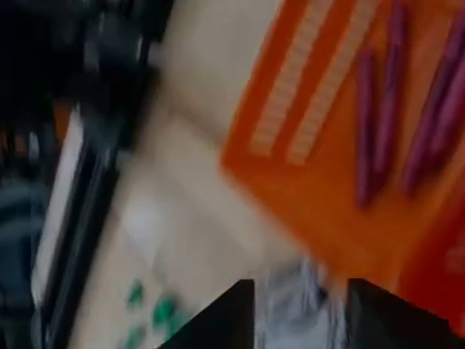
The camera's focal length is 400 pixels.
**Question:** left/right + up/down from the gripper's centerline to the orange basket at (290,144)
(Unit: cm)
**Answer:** 0.1 left and 2.4 up

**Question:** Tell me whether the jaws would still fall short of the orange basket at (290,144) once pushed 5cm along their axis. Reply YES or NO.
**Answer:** YES

